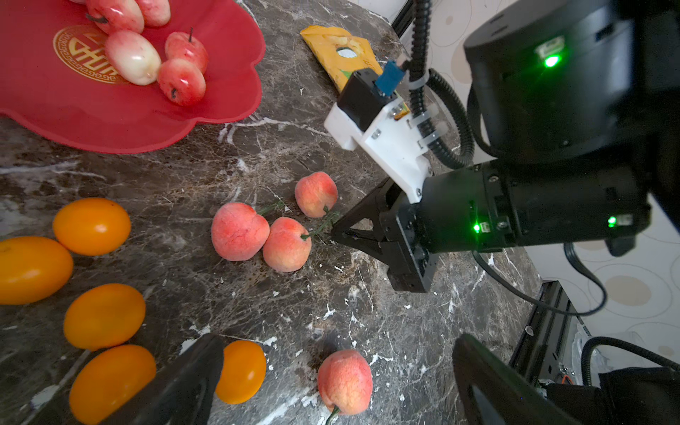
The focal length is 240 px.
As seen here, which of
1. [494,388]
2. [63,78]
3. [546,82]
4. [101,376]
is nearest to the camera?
[494,388]

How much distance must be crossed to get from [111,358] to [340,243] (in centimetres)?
18.8

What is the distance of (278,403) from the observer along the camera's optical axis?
176mm

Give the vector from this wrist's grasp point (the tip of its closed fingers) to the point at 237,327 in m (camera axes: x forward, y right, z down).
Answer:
(0.085, -0.075, 0.031)

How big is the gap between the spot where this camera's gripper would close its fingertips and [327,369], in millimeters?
104

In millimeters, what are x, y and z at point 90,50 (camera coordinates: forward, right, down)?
(200, -207, -128)

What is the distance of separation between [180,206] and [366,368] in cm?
18.9

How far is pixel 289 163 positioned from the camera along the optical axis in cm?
26.8

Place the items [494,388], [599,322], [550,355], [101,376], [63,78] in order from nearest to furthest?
[494,388], [101,376], [63,78], [550,355], [599,322]

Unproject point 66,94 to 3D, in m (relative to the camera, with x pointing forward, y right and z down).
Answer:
(0.179, -0.204, -0.084)

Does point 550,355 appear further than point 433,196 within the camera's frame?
Yes

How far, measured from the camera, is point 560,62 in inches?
3.61

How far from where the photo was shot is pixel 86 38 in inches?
7.99

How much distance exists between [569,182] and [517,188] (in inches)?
0.85

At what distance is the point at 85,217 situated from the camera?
0.450ft

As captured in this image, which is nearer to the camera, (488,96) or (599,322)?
(488,96)

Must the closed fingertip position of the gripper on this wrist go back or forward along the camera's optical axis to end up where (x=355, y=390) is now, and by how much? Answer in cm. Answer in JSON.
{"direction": "forward", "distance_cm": 7.4}

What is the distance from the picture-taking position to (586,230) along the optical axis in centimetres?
12.5

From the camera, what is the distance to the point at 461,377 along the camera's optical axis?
9.1cm

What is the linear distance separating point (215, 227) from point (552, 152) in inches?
7.95

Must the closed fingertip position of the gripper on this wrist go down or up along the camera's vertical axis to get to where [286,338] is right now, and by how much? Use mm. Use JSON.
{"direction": "down", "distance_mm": 47}

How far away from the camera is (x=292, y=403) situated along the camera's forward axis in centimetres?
18.0

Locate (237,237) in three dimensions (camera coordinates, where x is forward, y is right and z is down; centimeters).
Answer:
(17.2, -7.2, 1.7)

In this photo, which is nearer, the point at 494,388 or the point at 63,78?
the point at 494,388

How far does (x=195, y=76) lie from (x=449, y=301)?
37.3 centimetres

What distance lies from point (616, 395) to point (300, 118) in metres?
0.478

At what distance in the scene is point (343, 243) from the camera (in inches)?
10.07
